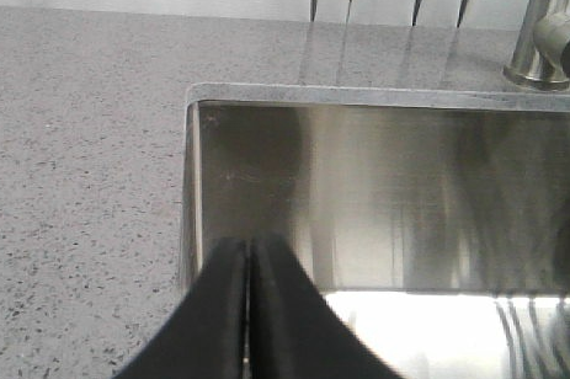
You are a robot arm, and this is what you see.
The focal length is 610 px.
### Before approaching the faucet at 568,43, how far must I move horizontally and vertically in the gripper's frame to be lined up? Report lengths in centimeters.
23.6 cm to the right / 3.0 cm down

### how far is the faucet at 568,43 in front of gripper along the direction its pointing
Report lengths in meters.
approximately 0.326 m

